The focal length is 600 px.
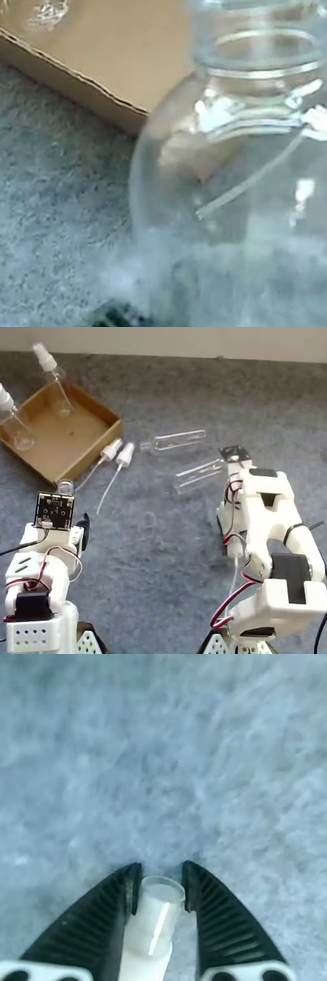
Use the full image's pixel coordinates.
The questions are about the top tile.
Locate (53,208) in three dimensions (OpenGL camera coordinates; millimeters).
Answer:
(-40, -16, -225)

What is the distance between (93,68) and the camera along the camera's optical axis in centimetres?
25.1

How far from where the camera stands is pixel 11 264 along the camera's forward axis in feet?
0.717

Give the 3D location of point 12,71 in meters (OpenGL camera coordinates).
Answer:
(-0.064, 0.039, -0.267)

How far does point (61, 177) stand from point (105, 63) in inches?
2.03

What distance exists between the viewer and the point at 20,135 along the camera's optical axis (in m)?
0.247

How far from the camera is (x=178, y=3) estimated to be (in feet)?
0.832

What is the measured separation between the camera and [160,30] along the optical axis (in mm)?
249

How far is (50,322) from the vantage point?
202 mm

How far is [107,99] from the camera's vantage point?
19.6 centimetres

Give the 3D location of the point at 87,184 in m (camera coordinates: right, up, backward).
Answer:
(-0.028, -0.008, -0.225)

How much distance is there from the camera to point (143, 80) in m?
0.239

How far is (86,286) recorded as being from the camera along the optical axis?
0.672ft

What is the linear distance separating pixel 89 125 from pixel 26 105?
1.27 inches
